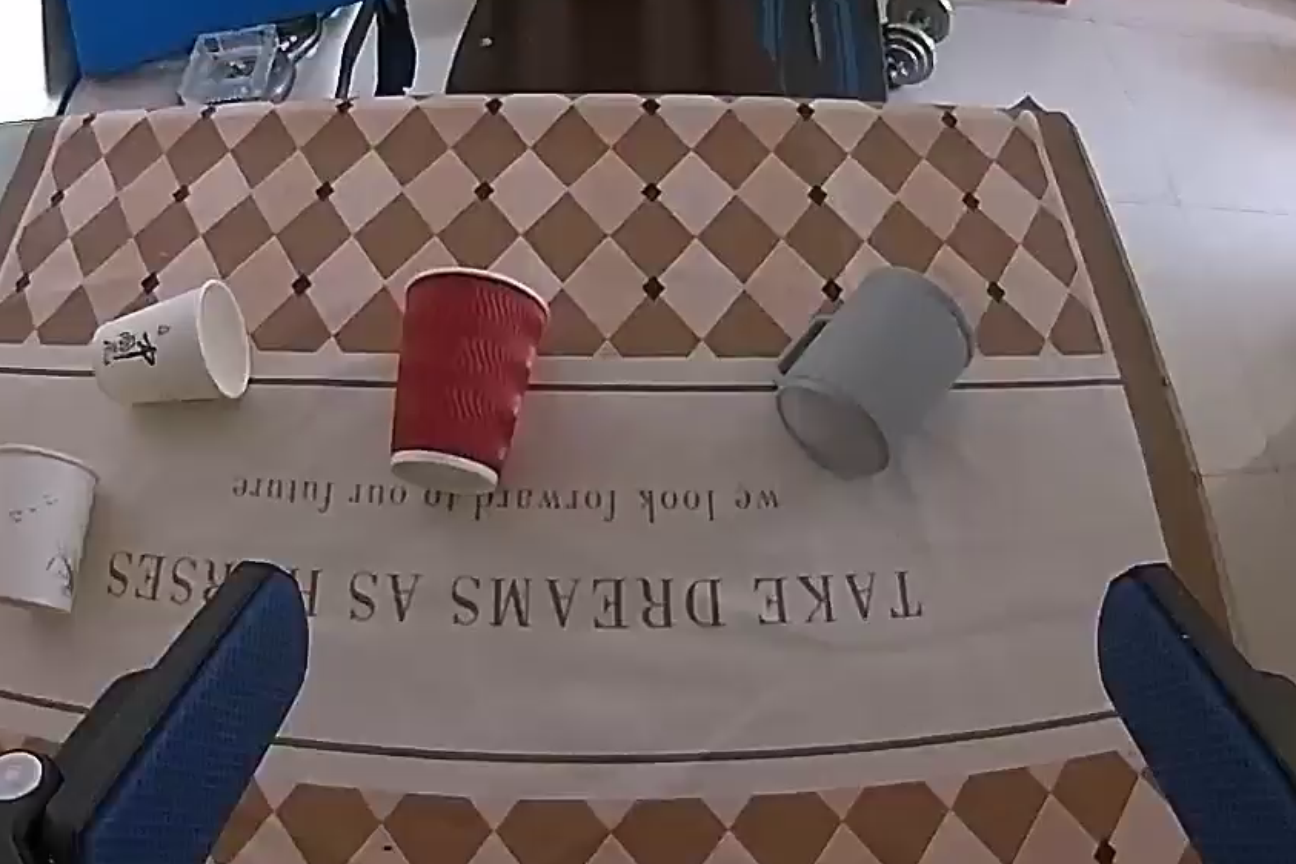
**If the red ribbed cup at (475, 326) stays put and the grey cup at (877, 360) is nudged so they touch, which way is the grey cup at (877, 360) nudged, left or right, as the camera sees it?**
left

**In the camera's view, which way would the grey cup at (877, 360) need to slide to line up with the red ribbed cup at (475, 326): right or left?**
left

